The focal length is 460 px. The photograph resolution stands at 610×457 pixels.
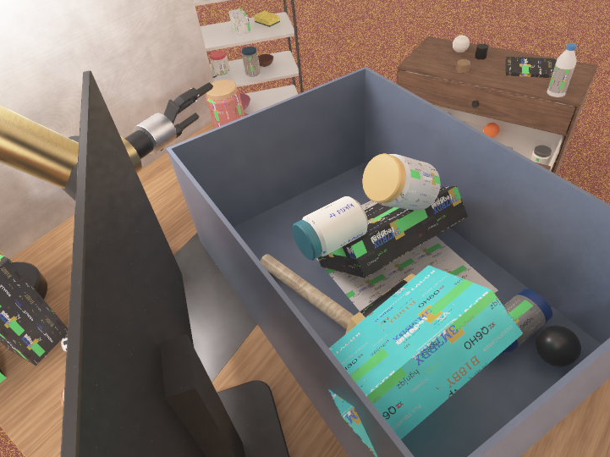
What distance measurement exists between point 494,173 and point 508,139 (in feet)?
4.347

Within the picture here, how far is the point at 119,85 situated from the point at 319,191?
1.645 ft

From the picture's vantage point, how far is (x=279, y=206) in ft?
3.090

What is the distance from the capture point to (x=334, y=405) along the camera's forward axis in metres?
0.533

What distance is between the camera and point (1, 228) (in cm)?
94.3

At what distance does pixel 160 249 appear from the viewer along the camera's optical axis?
579mm

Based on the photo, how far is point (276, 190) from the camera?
3.016 ft

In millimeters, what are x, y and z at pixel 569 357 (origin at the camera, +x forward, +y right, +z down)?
(619, 356, 174)

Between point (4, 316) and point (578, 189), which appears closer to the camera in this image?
point (578, 189)

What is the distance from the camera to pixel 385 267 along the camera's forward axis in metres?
0.807

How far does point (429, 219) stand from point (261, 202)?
1.128 feet

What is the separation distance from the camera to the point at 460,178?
77.2 cm

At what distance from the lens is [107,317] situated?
300 millimetres

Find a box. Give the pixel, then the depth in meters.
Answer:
(395, 234), 0.695 meters

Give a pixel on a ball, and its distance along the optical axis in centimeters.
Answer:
(557, 346), 62.1 centimeters

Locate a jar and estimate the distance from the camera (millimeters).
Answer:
[330,228], 640 millimeters

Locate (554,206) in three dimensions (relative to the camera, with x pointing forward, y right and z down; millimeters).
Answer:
(633, 343, -30)

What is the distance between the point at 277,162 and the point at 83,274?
2.042 ft

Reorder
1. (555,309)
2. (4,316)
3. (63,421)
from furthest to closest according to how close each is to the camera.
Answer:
(555,309), (4,316), (63,421)
